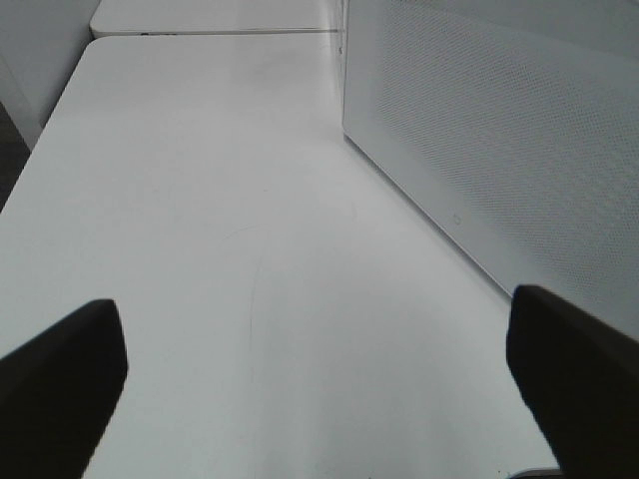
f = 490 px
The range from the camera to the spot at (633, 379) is eight centimetres.
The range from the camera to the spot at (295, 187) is fifty-one centimetres.
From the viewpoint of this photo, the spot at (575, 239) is thirty-three centimetres away.
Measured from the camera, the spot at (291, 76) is sixty-four centimetres away.
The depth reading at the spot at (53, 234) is forty-seven centimetres.
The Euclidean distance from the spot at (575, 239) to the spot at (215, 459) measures twenty-eight centimetres.
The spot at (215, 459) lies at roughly thirty-four centimetres from the camera.
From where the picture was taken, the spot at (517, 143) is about thirty-four centimetres away.
